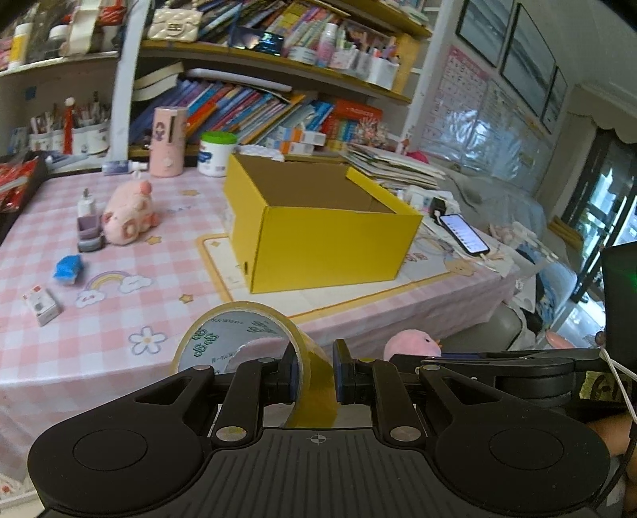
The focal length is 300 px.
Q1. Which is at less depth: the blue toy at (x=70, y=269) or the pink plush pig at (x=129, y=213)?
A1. The blue toy.

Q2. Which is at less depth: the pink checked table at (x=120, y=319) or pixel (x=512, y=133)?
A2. The pink checked table at (x=120, y=319).

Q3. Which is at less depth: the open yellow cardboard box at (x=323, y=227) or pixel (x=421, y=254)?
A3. The open yellow cardboard box at (x=323, y=227).

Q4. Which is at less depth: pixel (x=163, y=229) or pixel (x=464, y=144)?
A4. Pixel (x=163, y=229).

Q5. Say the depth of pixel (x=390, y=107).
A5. 1044 millimeters.

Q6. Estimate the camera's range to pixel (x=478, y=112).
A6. 1589 millimeters.

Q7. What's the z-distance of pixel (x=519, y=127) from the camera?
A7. 1943 millimeters.

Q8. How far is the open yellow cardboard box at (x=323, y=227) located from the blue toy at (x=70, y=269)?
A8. 324 millimeters.

